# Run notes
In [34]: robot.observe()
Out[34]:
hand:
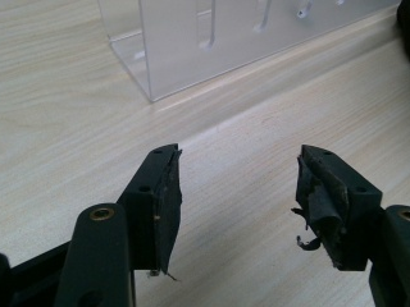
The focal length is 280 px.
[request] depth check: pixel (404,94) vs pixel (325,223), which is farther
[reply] pixel (404,94)
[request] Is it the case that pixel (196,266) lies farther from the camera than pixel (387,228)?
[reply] yes
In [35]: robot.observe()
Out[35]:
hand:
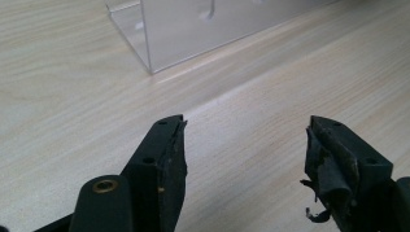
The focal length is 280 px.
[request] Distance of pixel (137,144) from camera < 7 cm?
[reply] no
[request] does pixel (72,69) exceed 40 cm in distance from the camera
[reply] no
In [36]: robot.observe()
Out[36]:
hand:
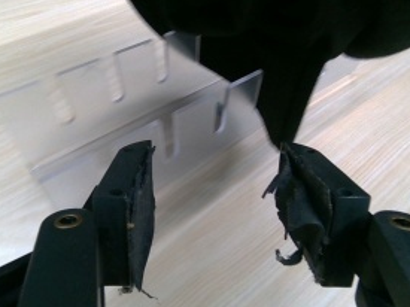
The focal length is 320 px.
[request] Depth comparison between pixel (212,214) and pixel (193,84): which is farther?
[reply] pixel (193,84)
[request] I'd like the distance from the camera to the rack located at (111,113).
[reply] 23 cm
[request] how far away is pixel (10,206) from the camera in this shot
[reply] 21 cm
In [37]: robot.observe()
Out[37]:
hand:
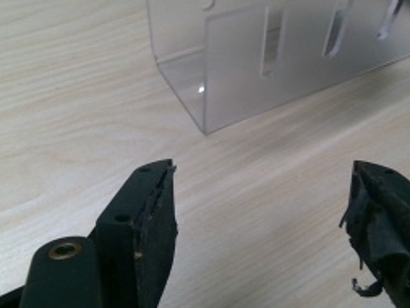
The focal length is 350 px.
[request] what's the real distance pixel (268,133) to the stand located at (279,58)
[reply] 4 cm
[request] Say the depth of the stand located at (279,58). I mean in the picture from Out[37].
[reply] 17 cm
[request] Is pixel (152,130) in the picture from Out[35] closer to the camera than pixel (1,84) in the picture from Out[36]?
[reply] yes
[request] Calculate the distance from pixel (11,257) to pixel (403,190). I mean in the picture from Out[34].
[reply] 20 cm
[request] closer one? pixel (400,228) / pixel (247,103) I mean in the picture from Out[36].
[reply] pixel (400,228)
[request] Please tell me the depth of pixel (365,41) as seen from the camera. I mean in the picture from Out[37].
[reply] 20 cm
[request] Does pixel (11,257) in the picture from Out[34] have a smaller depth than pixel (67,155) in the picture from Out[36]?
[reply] yes
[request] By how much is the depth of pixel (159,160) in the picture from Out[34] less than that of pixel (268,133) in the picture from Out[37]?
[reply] 10 cm
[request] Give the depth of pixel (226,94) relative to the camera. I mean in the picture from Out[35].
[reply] 17 cm
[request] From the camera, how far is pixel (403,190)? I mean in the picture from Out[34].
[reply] 15 cm
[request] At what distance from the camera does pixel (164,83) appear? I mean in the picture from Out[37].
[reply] 22 cm
